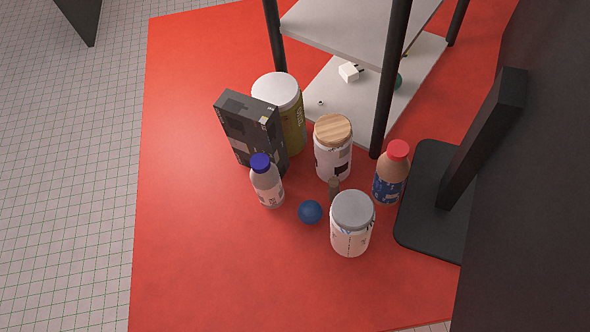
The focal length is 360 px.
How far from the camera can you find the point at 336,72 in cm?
77.6

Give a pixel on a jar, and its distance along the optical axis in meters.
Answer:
(332, 146), 0.547 meters

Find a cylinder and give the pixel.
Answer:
(333,188)

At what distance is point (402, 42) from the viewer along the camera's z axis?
43.7 centimetres

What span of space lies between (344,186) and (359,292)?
0.185 m

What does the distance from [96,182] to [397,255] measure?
1.464m

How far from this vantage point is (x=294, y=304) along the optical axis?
555 mm

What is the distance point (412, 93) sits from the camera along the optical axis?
72.7 centimetres

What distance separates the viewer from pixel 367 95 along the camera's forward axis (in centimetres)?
73.5

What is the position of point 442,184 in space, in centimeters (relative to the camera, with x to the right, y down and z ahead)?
(24.3, 3.1, 59.1)

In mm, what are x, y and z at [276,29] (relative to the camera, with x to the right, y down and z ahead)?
(-29, -211, 556)

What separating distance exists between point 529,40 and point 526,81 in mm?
80

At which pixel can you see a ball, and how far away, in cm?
(309, 212), 58.6 cm

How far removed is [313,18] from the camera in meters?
0.560

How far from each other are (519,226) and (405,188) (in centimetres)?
34.0

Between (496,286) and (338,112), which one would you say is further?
(338,112)

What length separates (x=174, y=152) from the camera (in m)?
0.723

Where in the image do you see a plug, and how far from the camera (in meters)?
(349,72), 0.744 meters

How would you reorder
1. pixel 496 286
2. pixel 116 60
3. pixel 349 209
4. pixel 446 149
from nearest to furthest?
pixel 496 286
pixel 349 209
pixel 446 149
pixel 116 60

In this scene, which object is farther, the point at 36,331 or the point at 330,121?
the point at 36,331

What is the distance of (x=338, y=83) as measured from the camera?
759mm
